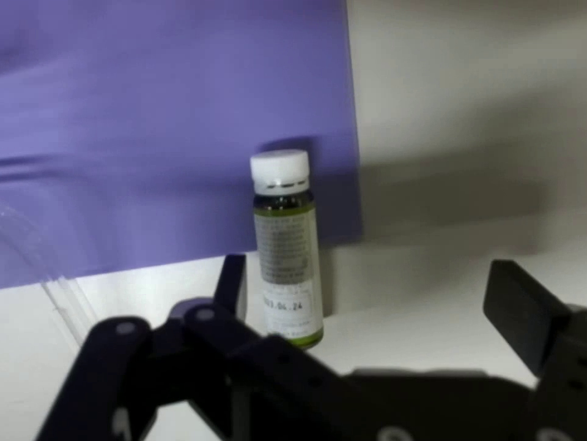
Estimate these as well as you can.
Question: Identify the one closer to the camera: the spot at 41,111 or the spot at 421,248.
Answer: The spot at 41,111.

Question: The spot at 147,245 is how far from the camera?
Answer: Around 18.3 cm.

Question: Estimate the distance from the camera to the spot at 290,317.
Answer: Around 17.4 cm.

Question: Which is closer: the spot at 476,367, the spot at 263,64?
Answer: The spot at 263,64.

Question: At what distance from the camera does the spot at 551,222 appear?
Answer: Around 20.1 cm.

Question: Report the point-to-point distance between the spot at 147,245 and the spot at 41,111.
Answer: Around 6.5 cm.

Question: How far is it from the spot at 421,248 over to the spot at 476,367?
Answer: Around 6.4 cm.

